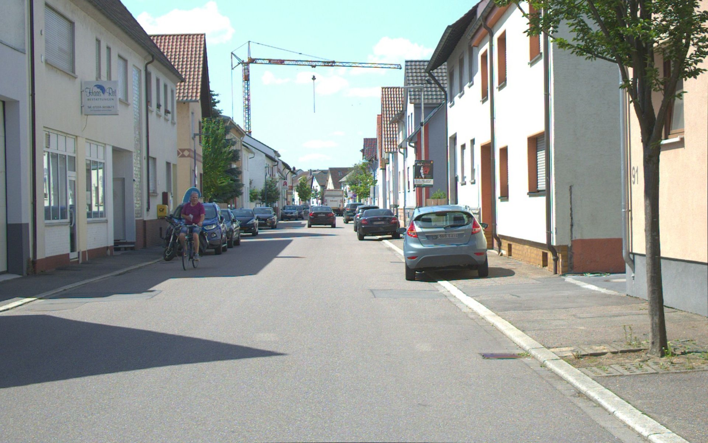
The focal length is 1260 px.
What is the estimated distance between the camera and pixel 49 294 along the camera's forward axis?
22.0 metres

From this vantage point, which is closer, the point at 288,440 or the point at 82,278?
the point at 288,440

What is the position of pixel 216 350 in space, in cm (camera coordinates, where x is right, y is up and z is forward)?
(-143, -140, 1333)

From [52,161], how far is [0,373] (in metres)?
17.7

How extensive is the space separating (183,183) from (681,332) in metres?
40.4

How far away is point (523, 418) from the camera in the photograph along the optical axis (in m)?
9.20

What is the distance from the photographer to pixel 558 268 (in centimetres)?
2596

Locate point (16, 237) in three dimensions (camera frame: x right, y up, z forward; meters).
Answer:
(-7.09, -0.44, 26.72)

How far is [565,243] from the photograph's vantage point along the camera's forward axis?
24235 millimetres

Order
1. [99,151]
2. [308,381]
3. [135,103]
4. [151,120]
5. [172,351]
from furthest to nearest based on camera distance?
[151,120]
[135,103]
[99,151]
[172,351]
[308,381]

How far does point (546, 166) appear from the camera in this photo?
27649mm

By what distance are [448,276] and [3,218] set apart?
9.19 metres

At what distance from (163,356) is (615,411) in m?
5.04

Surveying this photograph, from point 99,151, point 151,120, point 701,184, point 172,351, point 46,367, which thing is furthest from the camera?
point 151,120

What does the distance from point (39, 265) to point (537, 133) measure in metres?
11.2

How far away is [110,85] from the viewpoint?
33.7 m

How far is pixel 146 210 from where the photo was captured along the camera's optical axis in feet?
140

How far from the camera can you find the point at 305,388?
10.6m

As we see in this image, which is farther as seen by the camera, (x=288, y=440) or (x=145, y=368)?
(x=145, y=368)

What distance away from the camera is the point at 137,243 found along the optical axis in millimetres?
42645

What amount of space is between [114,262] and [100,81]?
4.81 m

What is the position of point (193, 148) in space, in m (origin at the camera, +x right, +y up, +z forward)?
(-7.51, 3.23, 59.89)

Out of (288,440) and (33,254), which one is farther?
(33,254)
